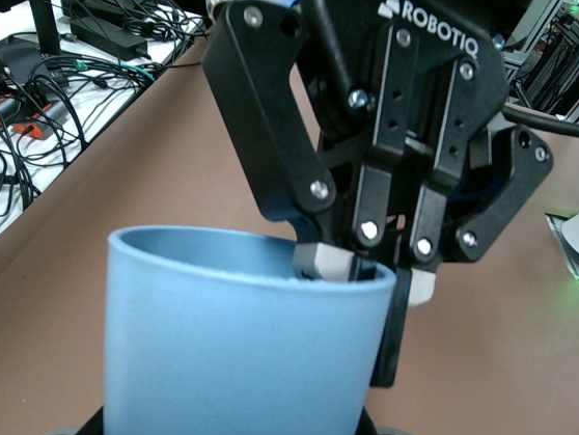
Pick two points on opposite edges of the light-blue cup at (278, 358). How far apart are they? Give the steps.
True size ≈ 6.9 cm
Edges: (105, 356), (373, 360)
Size in pixels = √((373 - 105)² + (360 - 356)²) = 268 px
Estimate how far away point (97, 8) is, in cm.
111.5
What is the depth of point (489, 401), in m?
0.52
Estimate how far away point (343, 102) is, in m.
0.14
